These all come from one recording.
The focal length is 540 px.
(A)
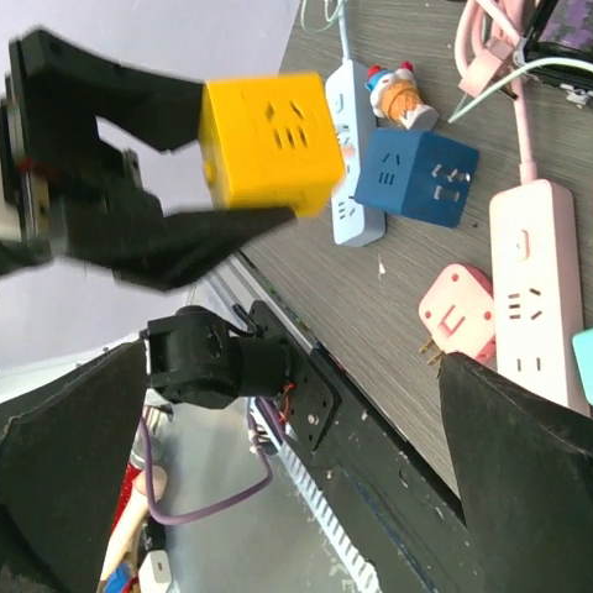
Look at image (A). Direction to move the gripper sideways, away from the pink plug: left.
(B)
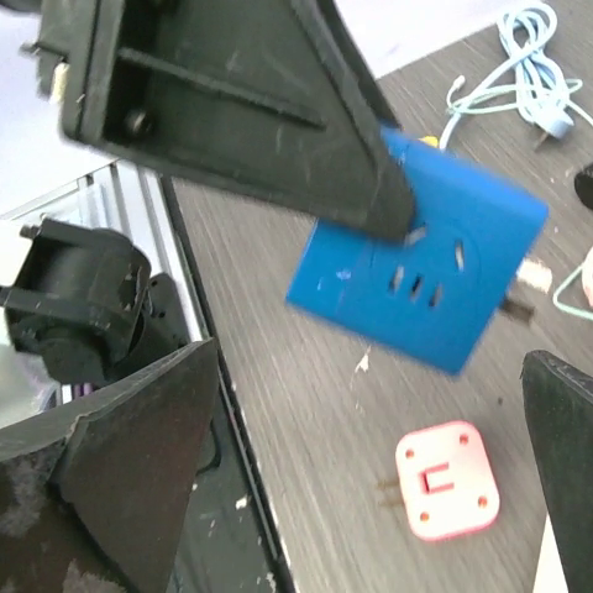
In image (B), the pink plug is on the right.
